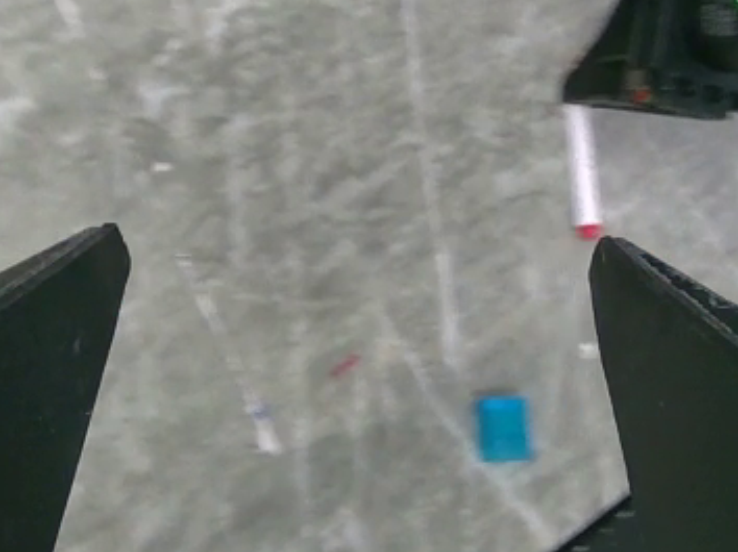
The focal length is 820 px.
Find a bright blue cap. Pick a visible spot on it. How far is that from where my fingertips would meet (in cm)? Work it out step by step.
Where the fingertips would meet: pixel (356, 252), depth ~ 14.9 cm
Bright blue cap: pixel (501, 428), depth ~ 40.2 cm
Ahead = object depth - fingertip depth = 40.2 - 14.9 = 25.3 cm
Right of the fingertips ~ 6.1 cm
Down from the fingertips ~ 11.7 cm
Distance = sqrt(ahead**2 + right**2 + down**2) = sqrt(25.3**2 + 6.1**2 + 11.7**2) = 28.5 cm
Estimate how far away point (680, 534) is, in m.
0.10
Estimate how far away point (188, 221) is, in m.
0.39
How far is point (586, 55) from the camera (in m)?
0.47
